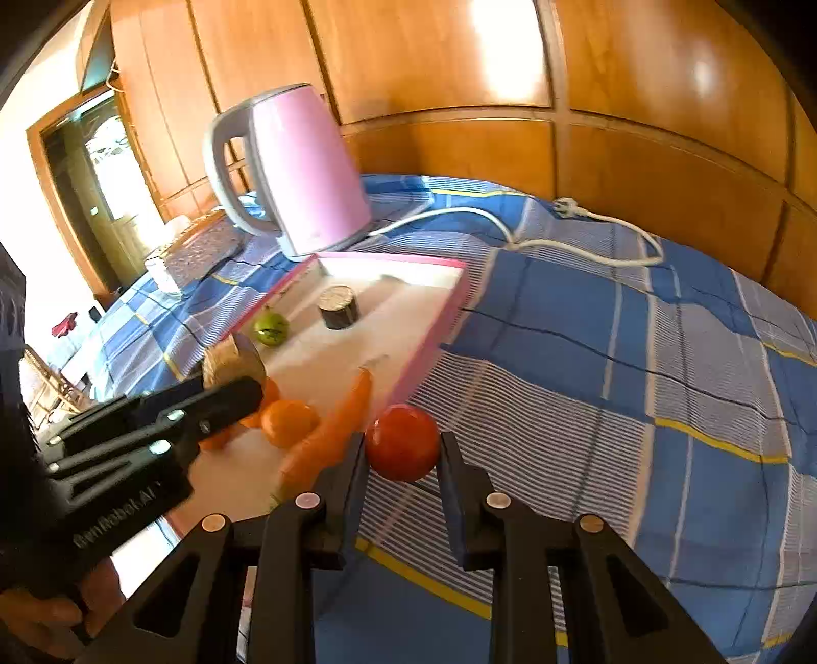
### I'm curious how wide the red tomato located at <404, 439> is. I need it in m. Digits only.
0.026

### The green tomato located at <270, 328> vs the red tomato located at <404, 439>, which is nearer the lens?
red tomato

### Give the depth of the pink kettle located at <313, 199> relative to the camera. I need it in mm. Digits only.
341

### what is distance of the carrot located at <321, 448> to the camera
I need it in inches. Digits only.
6.7

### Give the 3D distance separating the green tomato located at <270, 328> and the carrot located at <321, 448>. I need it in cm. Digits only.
14.0

